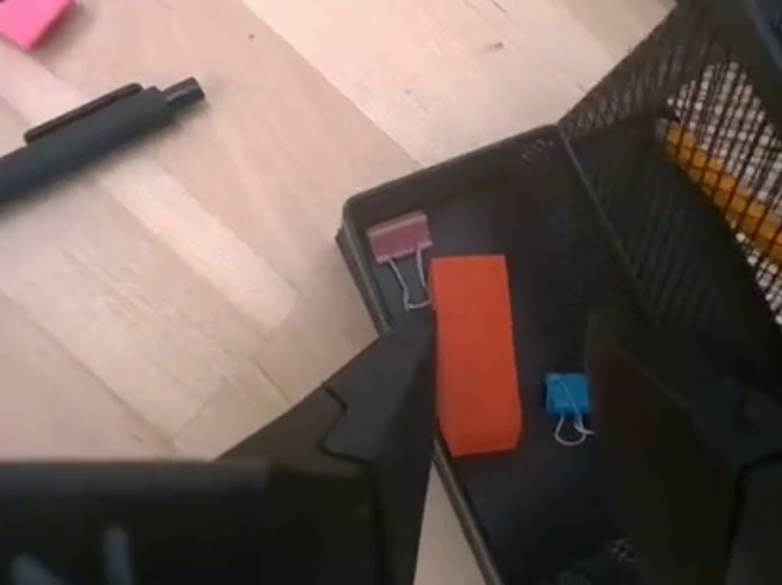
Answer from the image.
How far forward must the end effector still travel before its fingertips draw level with the orange eraser seen at 477,352?
=> 3.7 cm.
Determine the left-right offset of the orange eraser seen at 477,352 from the fingertips.
=> Left by 0.3 cm.
Please report the up or down distance, in the wrist camera image, between the gripper's pointing line and the orange eraser seen at 477,352.
=> Down by 2.4 cm.
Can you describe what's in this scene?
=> A black desk organizer with mesh sides sits on a light wooden surface, holding an orange-red block and two binder clips. A dark pen lies on the wood nearby, and part of a pink object shows in the corner. The dark jaws of a gripper reach in from the bottom of the view.
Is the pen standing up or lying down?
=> The pen is lying down on the wooden surface.
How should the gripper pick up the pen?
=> Across the middle of its barrel.
